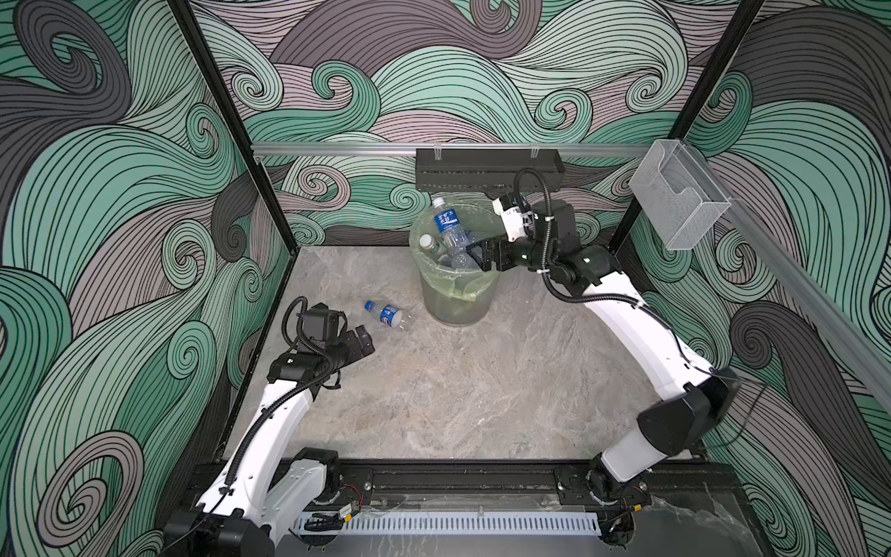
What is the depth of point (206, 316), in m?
0.83
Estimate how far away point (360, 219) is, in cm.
120.8
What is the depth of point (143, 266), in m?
0.65
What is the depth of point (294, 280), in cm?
114.2
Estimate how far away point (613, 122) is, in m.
0.92
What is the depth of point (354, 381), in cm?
91.5
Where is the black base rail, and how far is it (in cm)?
(427, 486), 76.5 cm
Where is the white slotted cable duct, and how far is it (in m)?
(397, 522), 0.711 m
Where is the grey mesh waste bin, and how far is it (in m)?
(445, 307), 0.965 m
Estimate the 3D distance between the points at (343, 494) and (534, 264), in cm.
63.9
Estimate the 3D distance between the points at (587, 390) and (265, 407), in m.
0.78
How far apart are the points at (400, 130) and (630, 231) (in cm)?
84.5
